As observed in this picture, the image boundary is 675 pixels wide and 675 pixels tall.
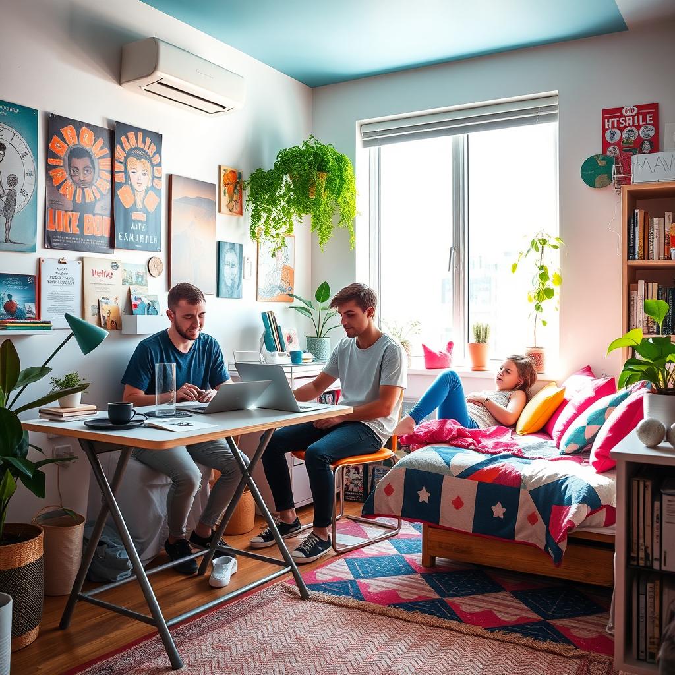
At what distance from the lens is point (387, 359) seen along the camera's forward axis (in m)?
3.26

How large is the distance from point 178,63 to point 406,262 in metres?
2.02

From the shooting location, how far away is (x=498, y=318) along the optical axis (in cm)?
439

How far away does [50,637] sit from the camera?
2.32m

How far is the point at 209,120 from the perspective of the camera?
12.7 ft

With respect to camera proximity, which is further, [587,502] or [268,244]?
[268,244]

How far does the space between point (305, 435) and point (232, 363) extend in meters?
0.87

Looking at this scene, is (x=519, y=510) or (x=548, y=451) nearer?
(x=519, y=510)

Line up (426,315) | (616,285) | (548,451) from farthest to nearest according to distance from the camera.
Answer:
(426,315), (616,285), (548,451)

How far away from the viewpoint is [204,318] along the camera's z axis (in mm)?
3465

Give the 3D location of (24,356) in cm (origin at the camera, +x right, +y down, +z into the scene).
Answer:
(-129, 8, 289)

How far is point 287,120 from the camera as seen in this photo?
4.54 meters

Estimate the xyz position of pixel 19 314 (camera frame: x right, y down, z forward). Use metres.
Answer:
(-1.30, -0.10, 2.86)

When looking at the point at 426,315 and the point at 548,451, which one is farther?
the point at 426,315

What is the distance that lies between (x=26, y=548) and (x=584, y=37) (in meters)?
3.72

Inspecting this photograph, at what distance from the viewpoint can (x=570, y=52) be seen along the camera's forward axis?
3939mm

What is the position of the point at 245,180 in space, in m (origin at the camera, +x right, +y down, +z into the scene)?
(-0.54, -0.93, 4.14)

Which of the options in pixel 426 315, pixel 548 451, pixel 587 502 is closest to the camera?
pixel 587 502

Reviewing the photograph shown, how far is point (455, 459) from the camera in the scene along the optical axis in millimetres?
2928

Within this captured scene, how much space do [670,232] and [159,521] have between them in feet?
9.04

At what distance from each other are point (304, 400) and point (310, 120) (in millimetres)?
2253

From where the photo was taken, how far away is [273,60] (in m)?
4.26

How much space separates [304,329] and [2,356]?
2.53 meters
